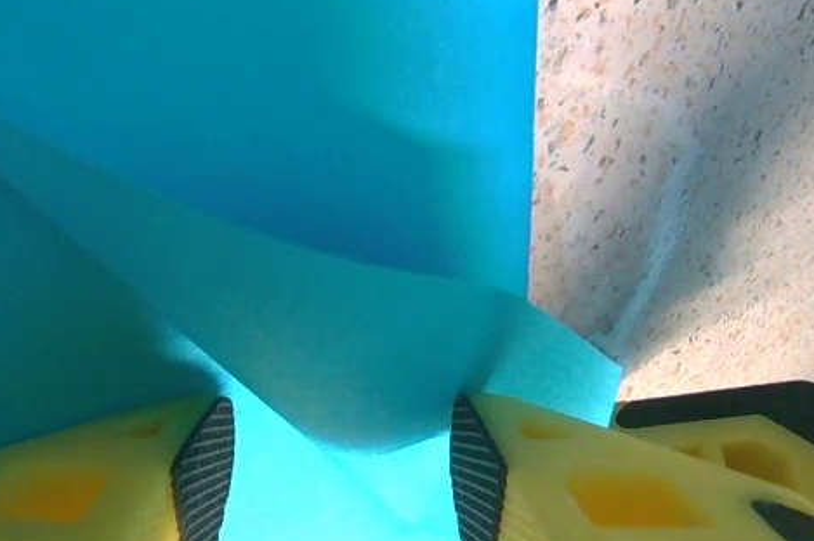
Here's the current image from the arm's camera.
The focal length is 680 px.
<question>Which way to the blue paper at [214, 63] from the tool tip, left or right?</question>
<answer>left</answer>
